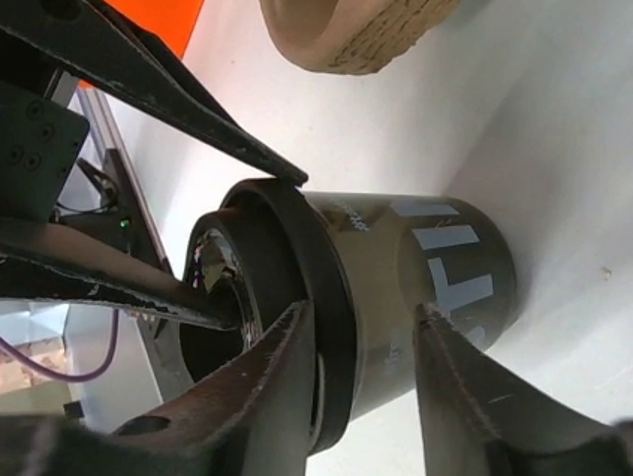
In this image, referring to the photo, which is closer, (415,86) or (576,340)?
(576,340)

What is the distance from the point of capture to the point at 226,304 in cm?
18.7

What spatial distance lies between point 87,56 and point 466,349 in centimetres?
11.5

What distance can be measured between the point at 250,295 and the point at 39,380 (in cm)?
100.6

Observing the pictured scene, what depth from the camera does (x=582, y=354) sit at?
0.197 meters

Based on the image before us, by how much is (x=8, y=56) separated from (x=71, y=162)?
4.2cm

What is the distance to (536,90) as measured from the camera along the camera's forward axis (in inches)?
7.96

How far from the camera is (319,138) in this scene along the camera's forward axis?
0.320 meters

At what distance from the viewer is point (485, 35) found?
0.218 metres

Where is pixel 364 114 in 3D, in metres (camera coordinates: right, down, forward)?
(0.024, -0.060, 0.285)

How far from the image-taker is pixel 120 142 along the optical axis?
2.050 ft

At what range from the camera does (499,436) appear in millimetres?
65

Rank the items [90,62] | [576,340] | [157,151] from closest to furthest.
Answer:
1. [90,62]
2. [576,340]
3. [157,151]

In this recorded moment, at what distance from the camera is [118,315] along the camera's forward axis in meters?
0.678

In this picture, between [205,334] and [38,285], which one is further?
[205,334]

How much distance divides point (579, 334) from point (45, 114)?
19.2 centimetres

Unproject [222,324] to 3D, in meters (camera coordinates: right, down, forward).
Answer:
(-0.028, 0.026, 0.181)

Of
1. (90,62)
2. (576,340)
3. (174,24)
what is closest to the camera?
(90,62)

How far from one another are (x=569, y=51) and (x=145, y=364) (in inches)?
21.49

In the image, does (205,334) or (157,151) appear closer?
(205,334)

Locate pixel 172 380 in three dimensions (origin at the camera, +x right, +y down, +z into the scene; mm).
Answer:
(-134, 134, 560)

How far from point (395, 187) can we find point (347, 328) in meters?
0.129

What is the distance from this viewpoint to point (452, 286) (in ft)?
0.612
